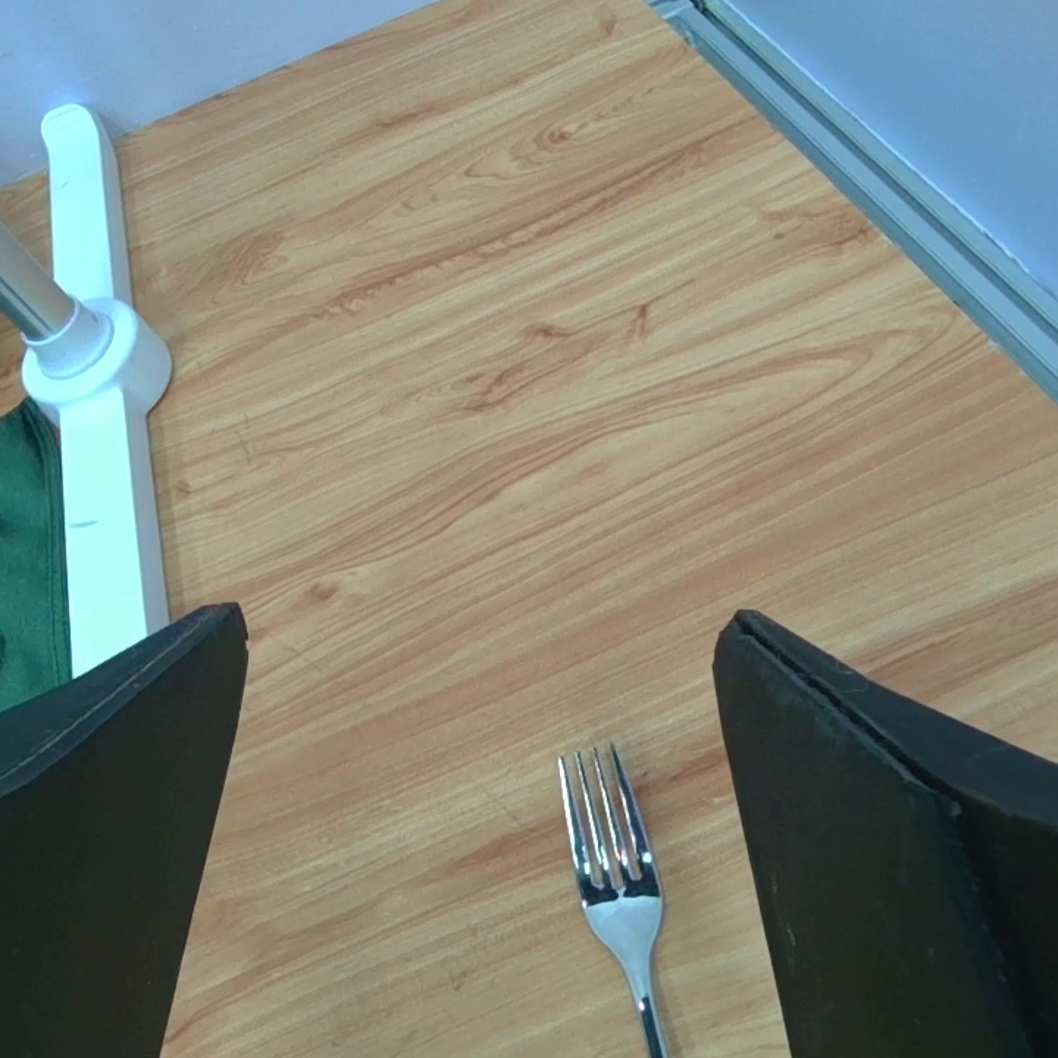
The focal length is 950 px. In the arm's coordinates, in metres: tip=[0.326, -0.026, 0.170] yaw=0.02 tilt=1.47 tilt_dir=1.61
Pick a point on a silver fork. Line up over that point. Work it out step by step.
Silver fork: at (617, 883)
Spot straight below the gripper: (591, 871)
Offset right in the picture ≈ 0.007 m
Offset up in the picture ≈ -0.004 m
Picture right, in the arm's axes = (cos(yaw), sin(yaw)) = (cos(0.02), sin(0.02)) = (1.000, 0.020)
Picture up, in the arm's axes = (-sin(yaw), cos(yaw)) = (-0.020, 1.000)
Move = offset right × picture right + offset up × picture up = 0.007 × (1.000, 0.020) + (-0.004) × (-0.020, 1.000) = (0.007, -0.004) m
Target = tip + move = (0.326, -0.026) + (0.007, -0.004) = (0.333, -0.030) m
Distance to move = √(0.007² + (-0.004)²) = 0.008 m
Already lined up (within 0.02 m)? 0.008 < 0.02, so yes
